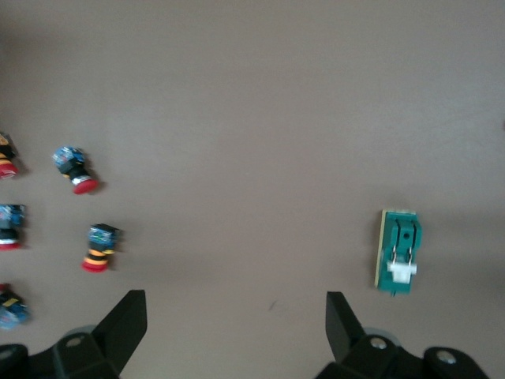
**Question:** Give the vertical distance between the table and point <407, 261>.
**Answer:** 4.2 cm

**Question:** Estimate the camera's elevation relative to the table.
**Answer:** 48.8 cm

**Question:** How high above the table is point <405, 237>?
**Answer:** 4.4 cm

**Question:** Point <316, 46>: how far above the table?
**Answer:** 0.0 cm

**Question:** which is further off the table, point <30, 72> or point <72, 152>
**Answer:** point <72, 152>

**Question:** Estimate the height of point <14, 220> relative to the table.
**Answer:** 1.5 cm

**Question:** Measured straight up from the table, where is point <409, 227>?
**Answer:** 4.8 cm

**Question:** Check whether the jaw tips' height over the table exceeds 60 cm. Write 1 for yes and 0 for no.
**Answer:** 0

